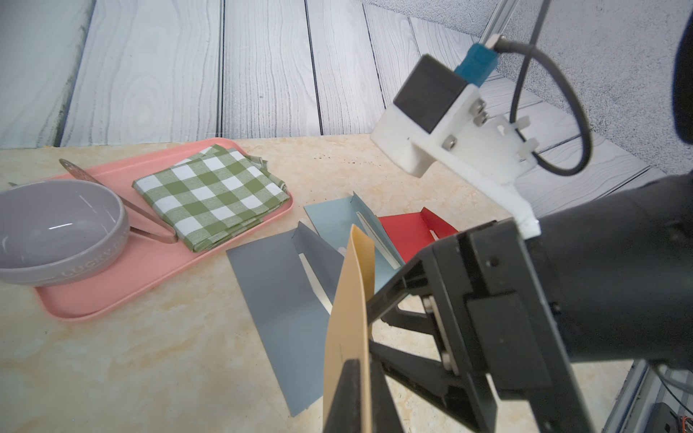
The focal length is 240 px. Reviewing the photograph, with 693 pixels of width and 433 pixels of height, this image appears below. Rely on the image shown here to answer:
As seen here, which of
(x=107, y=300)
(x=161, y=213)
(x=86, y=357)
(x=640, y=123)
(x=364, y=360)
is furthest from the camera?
(x=640, y=123)

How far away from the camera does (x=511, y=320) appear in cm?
8.7

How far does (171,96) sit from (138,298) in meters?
0.329

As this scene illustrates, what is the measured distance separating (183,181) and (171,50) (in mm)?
202

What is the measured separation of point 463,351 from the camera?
0.326ft

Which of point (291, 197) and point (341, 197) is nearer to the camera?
point (291, 197)

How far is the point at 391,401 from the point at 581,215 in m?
0.090

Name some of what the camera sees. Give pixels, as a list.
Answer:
- thin sheet (351, 300)

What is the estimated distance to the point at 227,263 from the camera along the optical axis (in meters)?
0.328

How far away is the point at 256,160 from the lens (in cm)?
44.2

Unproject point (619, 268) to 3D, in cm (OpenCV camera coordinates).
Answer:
(8.2, 1.1, 7.5)

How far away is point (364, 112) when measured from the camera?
0.651 metres

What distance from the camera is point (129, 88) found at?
381mm

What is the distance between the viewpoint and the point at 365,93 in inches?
24.40

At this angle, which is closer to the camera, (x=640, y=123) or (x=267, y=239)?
(x=267, y=239)

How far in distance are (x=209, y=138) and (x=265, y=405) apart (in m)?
0.419

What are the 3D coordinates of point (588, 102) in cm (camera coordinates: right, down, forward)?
(53.2, -27.4, 55.2)

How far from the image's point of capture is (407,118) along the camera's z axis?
11.2cm
